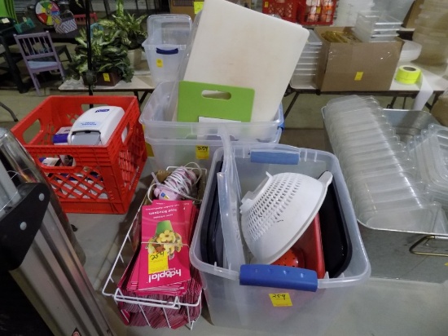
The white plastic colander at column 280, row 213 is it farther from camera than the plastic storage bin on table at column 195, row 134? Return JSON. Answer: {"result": false}
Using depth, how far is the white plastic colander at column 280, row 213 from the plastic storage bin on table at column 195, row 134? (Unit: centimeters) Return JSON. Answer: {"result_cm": 42}
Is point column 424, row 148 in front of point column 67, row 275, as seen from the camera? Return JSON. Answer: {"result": false}
